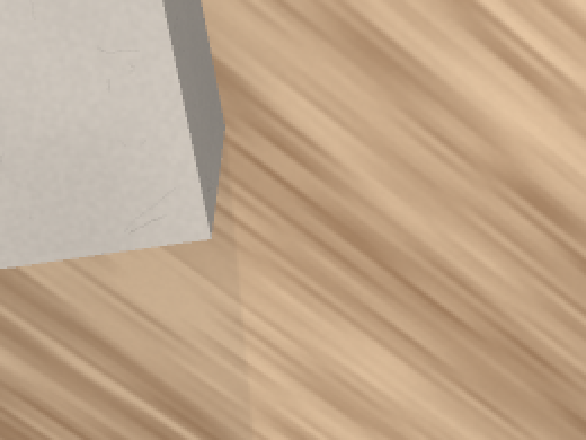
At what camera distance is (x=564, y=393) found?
0.180 meters

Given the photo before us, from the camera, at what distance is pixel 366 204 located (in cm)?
16.9

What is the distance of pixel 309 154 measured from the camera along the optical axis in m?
0.166

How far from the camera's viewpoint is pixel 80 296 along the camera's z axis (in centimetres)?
17.4

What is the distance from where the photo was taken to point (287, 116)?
16.4 cm
